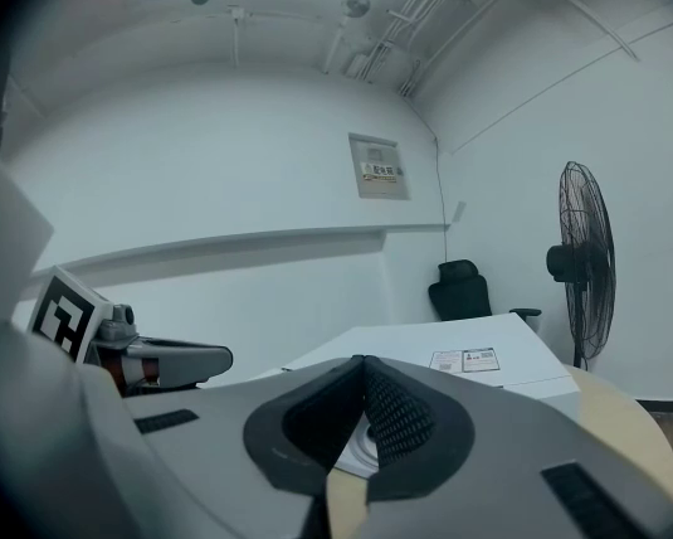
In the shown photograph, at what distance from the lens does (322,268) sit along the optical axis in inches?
47.90

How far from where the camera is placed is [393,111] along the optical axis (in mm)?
1391

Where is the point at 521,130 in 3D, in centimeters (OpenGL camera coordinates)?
(120.6, 95.1, -72.7)

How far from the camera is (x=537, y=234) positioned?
80.6 cm

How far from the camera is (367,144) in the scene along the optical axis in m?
1.301

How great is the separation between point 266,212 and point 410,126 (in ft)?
5.022

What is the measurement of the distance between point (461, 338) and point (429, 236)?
1.244 meters

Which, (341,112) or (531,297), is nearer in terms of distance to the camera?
(531,297)

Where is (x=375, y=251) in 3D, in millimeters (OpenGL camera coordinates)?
(280, 132, -1341)

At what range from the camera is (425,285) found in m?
1.308

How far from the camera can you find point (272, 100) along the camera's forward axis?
1.077 metres

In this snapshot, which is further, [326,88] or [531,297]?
[326,88]

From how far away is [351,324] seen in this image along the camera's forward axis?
4.054 feet

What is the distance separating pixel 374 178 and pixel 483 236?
38.12 inches

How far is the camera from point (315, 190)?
3.622 ft

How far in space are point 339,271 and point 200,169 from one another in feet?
3.427

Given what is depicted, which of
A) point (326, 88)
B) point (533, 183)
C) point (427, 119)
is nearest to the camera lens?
point (533, 183)

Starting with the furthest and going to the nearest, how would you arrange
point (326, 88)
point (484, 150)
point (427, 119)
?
1. point (427, 119)
2. point (326, 88)
3. point (484, 150)

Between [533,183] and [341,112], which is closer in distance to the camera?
[533,183]

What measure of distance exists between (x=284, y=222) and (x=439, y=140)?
160.6 cm

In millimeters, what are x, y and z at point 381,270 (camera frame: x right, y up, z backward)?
(326, -6, -1340)

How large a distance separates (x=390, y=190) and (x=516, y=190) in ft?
2.997

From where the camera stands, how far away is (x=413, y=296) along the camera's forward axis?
1.268 m
